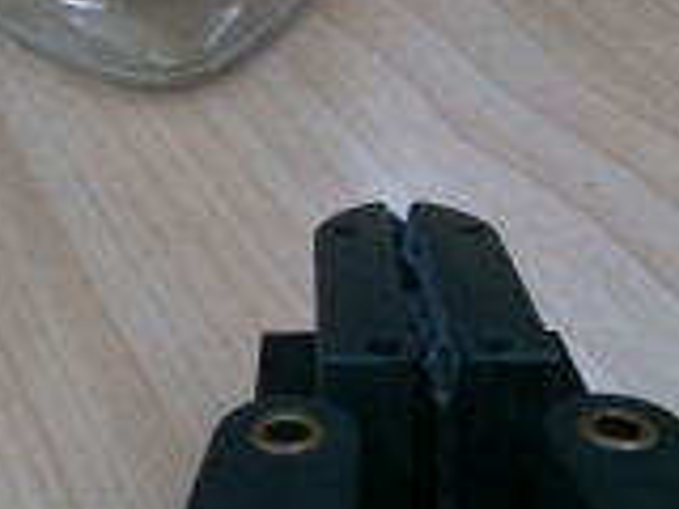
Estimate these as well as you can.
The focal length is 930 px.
Check: point 608,371 nearer than 0.067 meters to camera? no
Less than 0.2 meters from the camera: is that where point 490,303 is? yes
distance from camera to point 536,417? No need to be exact. around 0.08 meters
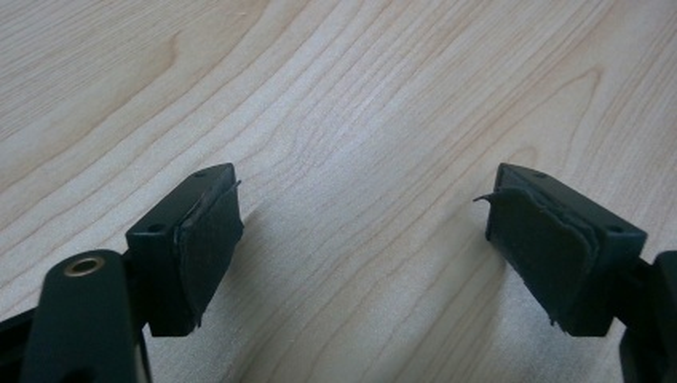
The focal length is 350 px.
Check: point 208,232 nearer than 0.04 meters to camera? no
Less than 0.05 meters from the camera: is that where point 463,343 is? no
distance from camera to point 171,224? No need to be exact. around 0.07 meters
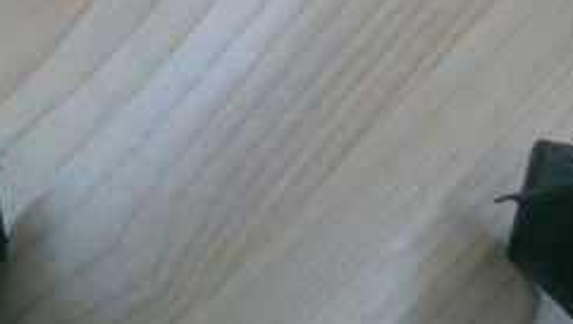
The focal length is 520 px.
Check: point 259,72 nearer than 0.3 meters to camera? yes
Less than 0.14 meters from the camera: is that where point 144,179 is? yes
distance from camera to point 175,196? No need to be exact. around 0.10 meters
